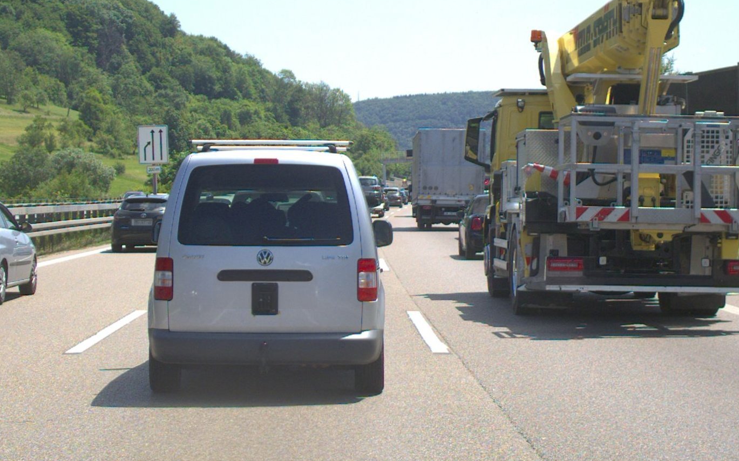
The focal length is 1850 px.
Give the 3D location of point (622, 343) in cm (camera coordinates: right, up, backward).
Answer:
(250, -111, -1834)

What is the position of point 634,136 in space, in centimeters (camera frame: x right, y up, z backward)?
(297, 105, -2082)

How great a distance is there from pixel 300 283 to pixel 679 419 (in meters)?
2.72

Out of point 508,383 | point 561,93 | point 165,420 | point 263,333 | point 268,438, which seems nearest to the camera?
point 268,438

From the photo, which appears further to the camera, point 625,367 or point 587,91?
point 587,91

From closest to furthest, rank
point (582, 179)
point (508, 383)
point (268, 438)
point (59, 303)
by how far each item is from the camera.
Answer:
1. point (268, 438)
2. point (508, 383)
3. point (582, 179)
4. point (59, 303)

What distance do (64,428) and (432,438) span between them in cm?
232

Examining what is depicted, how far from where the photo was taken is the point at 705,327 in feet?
66.5

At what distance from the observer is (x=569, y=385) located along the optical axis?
14.4 metres

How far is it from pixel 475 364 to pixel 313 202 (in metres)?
3.48

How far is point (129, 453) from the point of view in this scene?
10635 mm

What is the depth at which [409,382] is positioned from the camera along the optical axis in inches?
572

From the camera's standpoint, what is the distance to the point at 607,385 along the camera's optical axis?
1440 cm

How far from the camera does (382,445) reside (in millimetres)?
11102

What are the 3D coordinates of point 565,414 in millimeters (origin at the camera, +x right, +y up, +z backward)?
(1323, -1235, -12514)

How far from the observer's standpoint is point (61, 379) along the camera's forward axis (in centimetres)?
1474

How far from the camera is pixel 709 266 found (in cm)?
2139

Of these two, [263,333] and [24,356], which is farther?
[24,356]

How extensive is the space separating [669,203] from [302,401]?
7.75 meters

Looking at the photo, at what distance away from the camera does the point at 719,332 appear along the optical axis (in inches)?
772

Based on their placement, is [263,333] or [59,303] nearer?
[263,333]

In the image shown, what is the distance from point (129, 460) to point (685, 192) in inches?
475

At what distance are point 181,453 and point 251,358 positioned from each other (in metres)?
2.19
